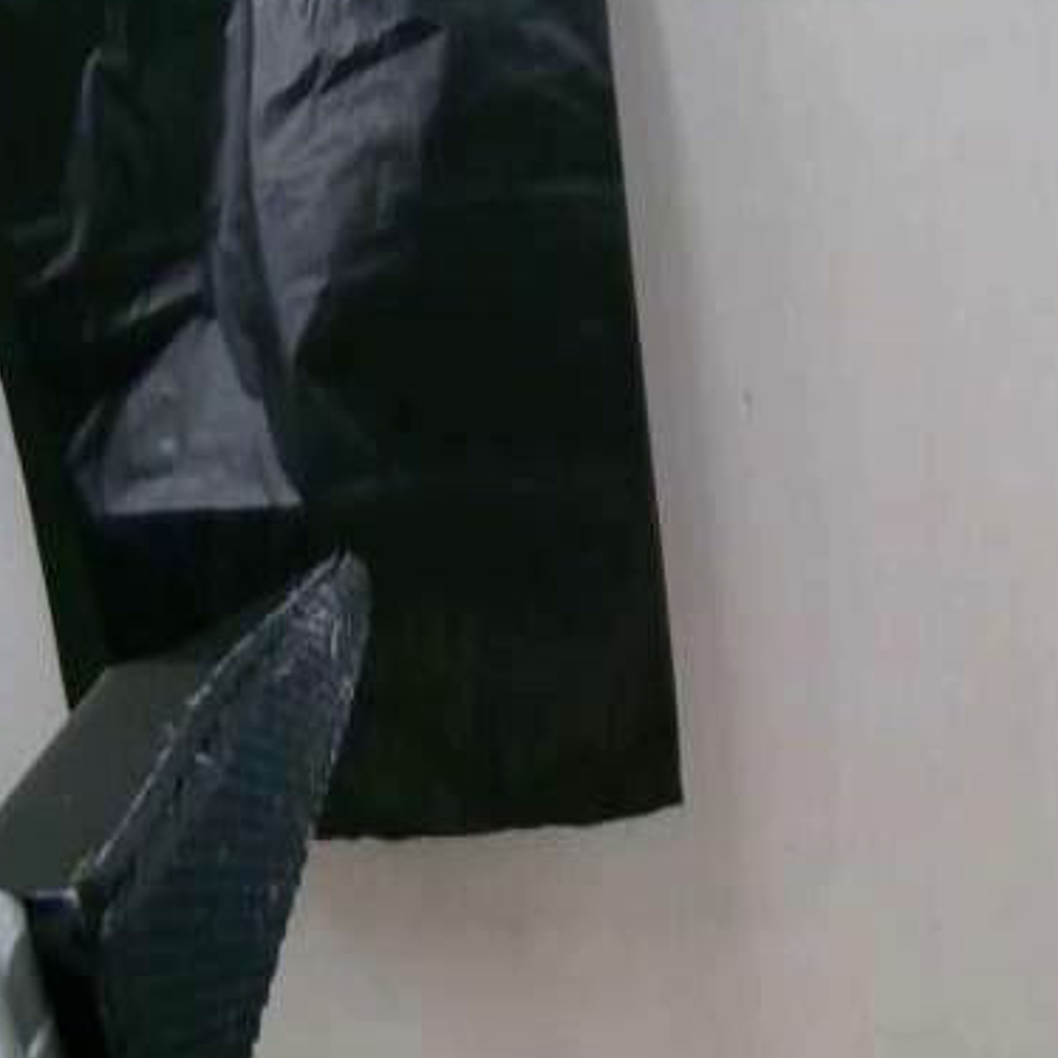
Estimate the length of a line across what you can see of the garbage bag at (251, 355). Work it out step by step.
Actual size ≈ 30.4 cm
Edges: (3, 380), (633, 318)
Size in the image = √((633 - 3)² + (380 - 318)²) = 633 px
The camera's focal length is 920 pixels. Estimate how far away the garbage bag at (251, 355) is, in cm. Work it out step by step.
Distance = focal length · actual size / size in the image = 920 · 30.4 / 633 = 44.2 cm
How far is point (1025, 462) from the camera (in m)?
0.48
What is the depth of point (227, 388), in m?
0.44
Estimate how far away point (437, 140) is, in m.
0.40
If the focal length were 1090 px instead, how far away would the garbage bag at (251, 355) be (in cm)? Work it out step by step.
Distance = focal length · actual size / size in the image = 1090 · 30.4 / 633 = 52.3 cm
